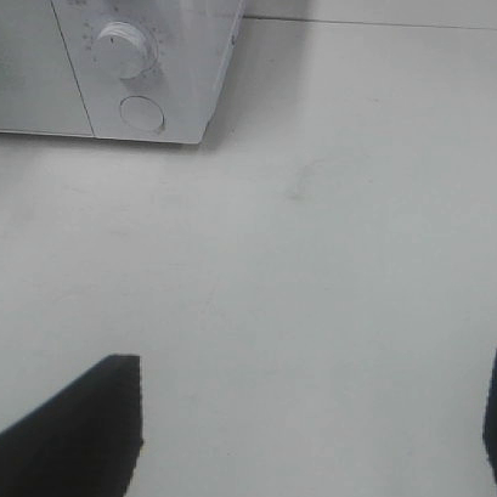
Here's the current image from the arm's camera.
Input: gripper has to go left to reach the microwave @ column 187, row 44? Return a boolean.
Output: true
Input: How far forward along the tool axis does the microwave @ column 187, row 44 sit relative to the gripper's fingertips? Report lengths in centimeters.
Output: 37.5 cm
